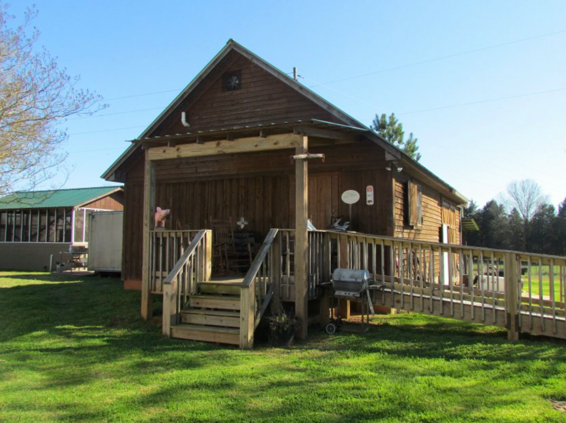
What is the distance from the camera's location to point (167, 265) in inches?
338

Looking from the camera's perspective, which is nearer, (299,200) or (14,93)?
(299,200)

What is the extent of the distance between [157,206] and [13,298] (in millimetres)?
3841

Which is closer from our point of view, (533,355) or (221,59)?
(533,355)

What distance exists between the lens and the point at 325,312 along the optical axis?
8.27 metres

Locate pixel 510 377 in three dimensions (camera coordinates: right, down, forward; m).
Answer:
(2.47, 1.81, 5.14)

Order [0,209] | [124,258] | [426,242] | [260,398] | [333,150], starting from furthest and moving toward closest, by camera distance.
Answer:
1. [0,209]
2. [124,258]
3. [333,150]
4. [426,242]
5. [260,398]

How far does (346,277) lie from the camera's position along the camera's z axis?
7519 mm

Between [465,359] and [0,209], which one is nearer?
[465,359]

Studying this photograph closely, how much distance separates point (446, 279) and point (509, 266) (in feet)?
30.8

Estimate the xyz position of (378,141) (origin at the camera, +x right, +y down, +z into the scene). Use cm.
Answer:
(189, -139, 936)

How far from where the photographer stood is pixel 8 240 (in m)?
25.0

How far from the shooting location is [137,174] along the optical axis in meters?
13.2

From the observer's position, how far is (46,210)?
23.7 m

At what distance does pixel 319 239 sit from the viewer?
8.24 m

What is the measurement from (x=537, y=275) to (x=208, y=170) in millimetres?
25787

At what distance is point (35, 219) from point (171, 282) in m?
19.8

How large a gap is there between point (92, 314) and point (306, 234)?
15.9 ft

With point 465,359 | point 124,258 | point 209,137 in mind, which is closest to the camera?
point 465,359

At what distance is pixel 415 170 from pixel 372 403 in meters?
7.21

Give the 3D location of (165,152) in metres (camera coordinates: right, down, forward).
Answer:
(-2.18, -1.11, 8.89)

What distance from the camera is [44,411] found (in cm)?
446

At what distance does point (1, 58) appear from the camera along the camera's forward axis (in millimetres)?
11509
